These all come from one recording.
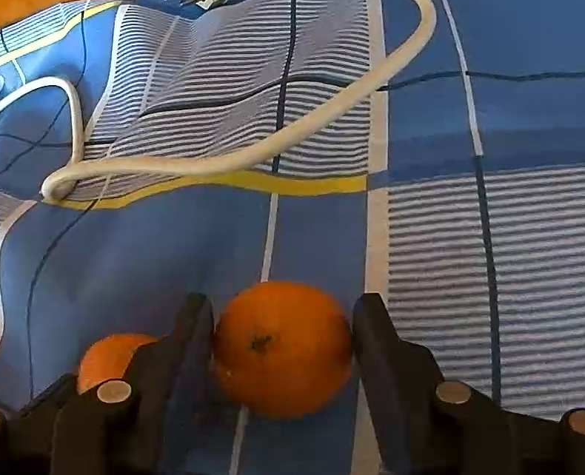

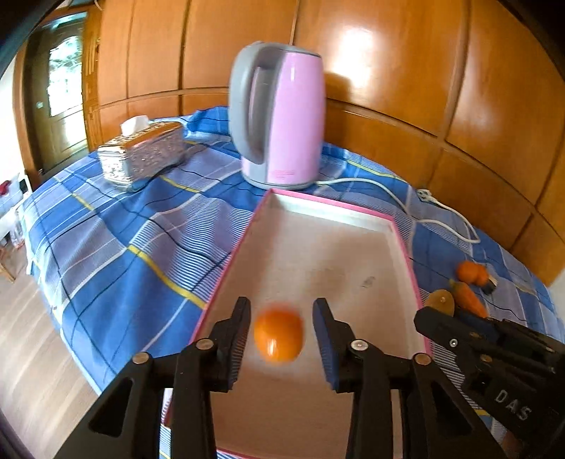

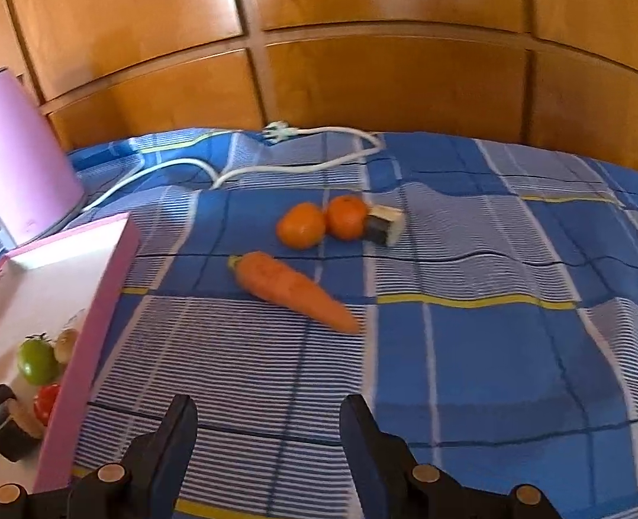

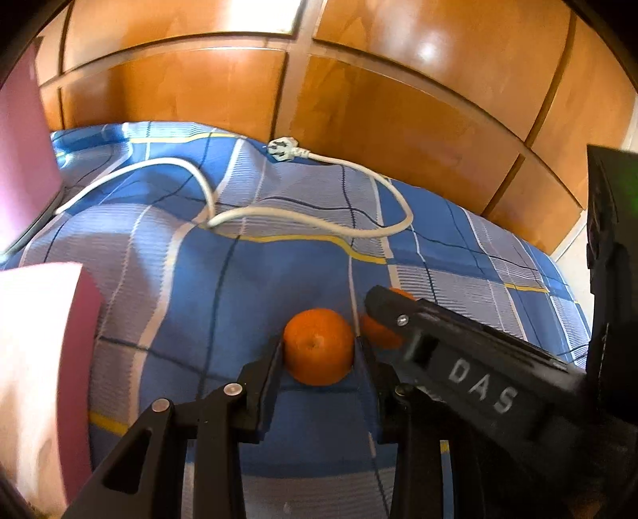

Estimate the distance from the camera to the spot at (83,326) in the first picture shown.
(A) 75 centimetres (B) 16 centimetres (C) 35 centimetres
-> B
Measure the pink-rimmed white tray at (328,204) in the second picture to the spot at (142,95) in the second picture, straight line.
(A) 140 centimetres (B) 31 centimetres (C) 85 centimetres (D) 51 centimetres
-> C
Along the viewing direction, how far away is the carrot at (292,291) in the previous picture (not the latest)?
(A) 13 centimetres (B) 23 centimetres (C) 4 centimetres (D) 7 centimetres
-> B
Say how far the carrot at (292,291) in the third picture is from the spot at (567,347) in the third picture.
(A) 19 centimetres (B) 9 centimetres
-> A
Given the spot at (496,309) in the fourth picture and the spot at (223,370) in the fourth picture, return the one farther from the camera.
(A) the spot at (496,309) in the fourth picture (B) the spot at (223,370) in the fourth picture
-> A
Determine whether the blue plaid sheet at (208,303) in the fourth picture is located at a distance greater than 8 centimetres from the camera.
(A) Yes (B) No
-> A
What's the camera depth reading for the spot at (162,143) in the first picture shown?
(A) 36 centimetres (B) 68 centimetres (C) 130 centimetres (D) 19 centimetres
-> D
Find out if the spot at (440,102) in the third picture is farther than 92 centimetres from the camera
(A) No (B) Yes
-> A
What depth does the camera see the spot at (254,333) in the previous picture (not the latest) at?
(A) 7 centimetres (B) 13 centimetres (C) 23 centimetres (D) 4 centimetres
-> C
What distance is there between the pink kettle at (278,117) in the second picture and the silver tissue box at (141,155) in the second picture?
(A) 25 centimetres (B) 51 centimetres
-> A
